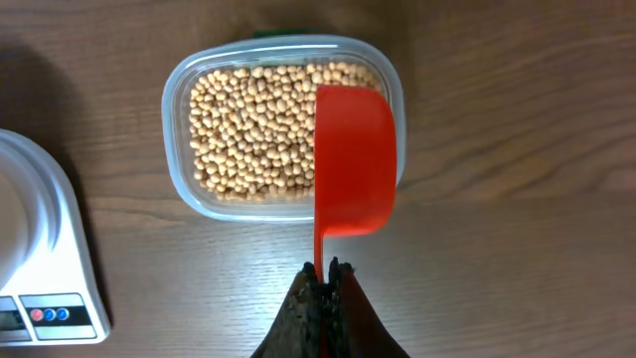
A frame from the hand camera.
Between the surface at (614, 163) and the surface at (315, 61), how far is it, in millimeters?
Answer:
259
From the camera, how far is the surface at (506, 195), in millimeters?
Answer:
275
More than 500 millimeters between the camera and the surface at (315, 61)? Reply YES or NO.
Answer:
NO.
